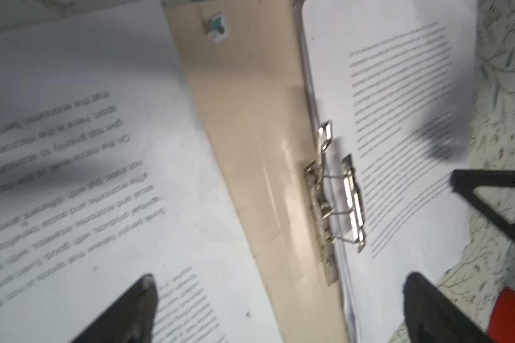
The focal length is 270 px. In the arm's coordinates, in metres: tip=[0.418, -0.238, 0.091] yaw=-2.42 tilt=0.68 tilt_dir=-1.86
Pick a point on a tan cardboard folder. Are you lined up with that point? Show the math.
Tan cardboard folder: pixel (245, 73)
Going straight down, the gripper lands at: (206, 219)
Gap right in the image ≈ 0.024 m
Gap up in the image ≈ 0.075 m
Image right, in the arm's axes = (cos(yaw), sin(yaw)) = (cos(-2.42), sin(-2.42)) = (-0.751, -0.661)
Image up, in the arm's axes = (-sin(yaw), cos(yaw)) = (0.661, -0.751)
Move = gap right · image right + gap up · image up = 0.024 · (-0.751, -0.661) + 0.075 · (0.661, -0.751) = (0.032, -0.072) m
New position = tip + move = (0.418, -0.238) + (0.032, -0.072) = (0.450, -0.310) m
Distance to move = √(0.032² + (-0.072)²) = 0.079 m
Lined up (within 0.02 m)? 0.079 ≥ 0.02, so no
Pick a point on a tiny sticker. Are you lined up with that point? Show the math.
Tiny sticker: pixel (216, 24)
Going straight down, the gripper lands at: (206, 219)
Gap right in the image ≈ 0.007 m
Gap up in the image ≈ 0.096 m
Image right, in the arm's axes = (cos(yaw), sin(yaw)) = (cos(-2.42), sin(-2.42)) = (-0.751, -0.661)
Image up, in the arm's axes = (-sin(yaw), cos(yaw)) = (0.661, -0.751)
Move = gap right · image right + gap up · image up = 0.007 · (-0.751, -0.661) + 0.096 · (0.661, -0.751) = (0.058, -0.077) m
New position = tip + move = (0.418, -0.238) + (0.058, -0.077) = (0.476, -0.315) m
Distance to move = √(0.058² + (-0.077)²) = 0.096 m
Lined up (within 0.02 m)? 0.096 ≥ 0.02, so no
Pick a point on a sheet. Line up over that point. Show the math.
Sheet: pixel (59, 191)
Going straight down, the gripper lands at: (206, 219)
Gap right in the image ≈ -0.062 m
Gap up in the image ≈ 0.025 m
Image right, in the arm's axes = (cos(yaw), sin(yaw)) = (cos(-2.42), sin(-2.42)) = (-0.751, -0.661)
Image up, in the arm's axes = (-sin(yaw), cos(yaw)) = (0.661, -0.751)
Move = gap right · image right + gap up · image up = -0.062 · (-0.751, -0.661) + 0.025 · (0.661, -0.751) = (0.063, 0.022) m
New position = tip + move = (0.418, -0.238) + (0.063, 0.022) = (0.481, -0.216) m
Distance to move = √(0.063² + 0.022²) = 0.067 m
Lined up before the move (within 0.02 m)? 0.067 ≥ 0.02, so no
